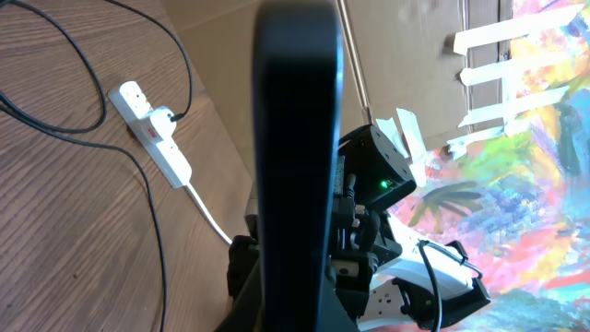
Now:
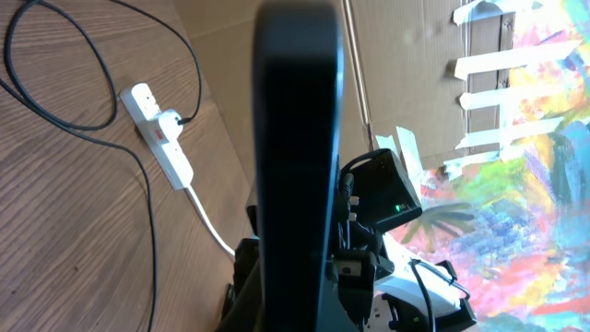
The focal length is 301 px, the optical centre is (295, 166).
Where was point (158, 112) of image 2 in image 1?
[149, 109]
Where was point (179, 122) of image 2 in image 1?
[172, 118]
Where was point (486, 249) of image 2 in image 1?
[495, 226]
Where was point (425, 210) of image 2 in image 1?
[430, 191]
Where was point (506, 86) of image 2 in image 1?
[508, 58]
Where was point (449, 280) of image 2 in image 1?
[460, 260]
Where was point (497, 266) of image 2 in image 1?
[507, 243]
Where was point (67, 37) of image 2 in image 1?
[46, 37]
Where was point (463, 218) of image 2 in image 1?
[470, 196]
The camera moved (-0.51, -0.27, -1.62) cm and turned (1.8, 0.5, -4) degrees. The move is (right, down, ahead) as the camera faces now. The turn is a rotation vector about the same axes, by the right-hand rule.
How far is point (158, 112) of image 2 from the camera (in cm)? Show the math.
Match in image 1: (149, 109)
Lens distortion: small
With the camera's turn undone = (149, 109) rotated by (-1.8, -0.5, 4) degrees = (151, 108)
Parallax in x = 151 − 158 = -7 px, too small to triangulate
Depth by eye ≈ 54.4 cm
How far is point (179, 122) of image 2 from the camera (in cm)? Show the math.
Match in image 1: (172, 118)
Lens distortion: small
With the camera's turn undone = (172, 118) rotated by (-1.8, -0.5, 4) degrees = (173, 119)
Parallax in x = 173 − 179 = -6 px, too small to triangulate
Depth by eye ≈ 54.1 cm
